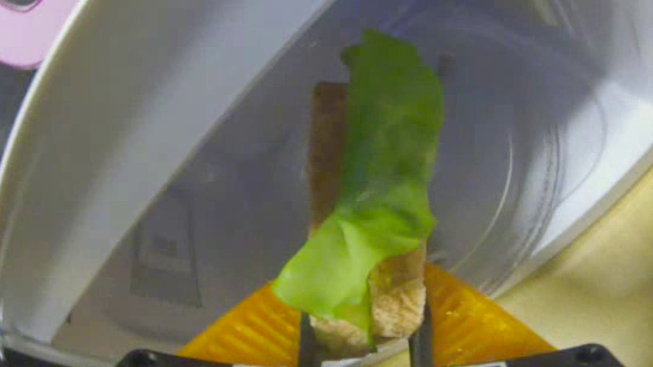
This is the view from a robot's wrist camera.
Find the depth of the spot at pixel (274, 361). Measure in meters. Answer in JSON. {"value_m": 0.090}
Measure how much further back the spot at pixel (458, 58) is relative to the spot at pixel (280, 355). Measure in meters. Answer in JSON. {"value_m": 0.157}
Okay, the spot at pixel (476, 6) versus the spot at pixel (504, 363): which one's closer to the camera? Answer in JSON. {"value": "spot at pixel (504, 363)"}
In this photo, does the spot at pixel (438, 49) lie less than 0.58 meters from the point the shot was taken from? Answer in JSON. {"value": true}
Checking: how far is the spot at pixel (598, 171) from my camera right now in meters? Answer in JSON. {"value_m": 0.168}
